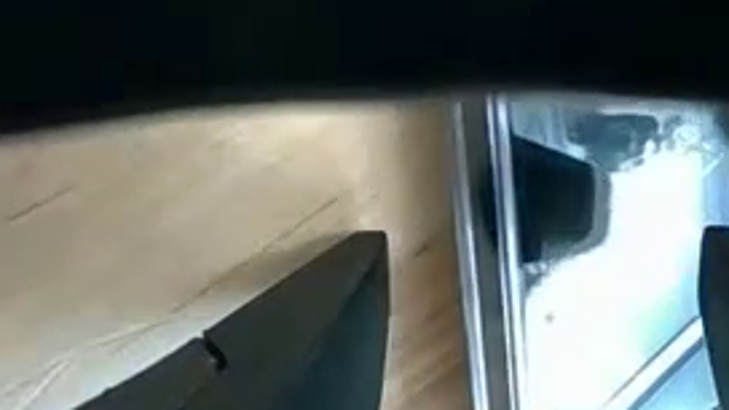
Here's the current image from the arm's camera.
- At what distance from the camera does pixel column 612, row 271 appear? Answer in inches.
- 5.5 in
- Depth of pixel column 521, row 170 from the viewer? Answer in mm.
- 120 mm
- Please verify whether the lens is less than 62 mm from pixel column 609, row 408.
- no
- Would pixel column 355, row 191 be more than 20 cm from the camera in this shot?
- no
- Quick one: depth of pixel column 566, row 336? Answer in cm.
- 13.7 cm
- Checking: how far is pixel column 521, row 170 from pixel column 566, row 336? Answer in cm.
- 3.3 cm
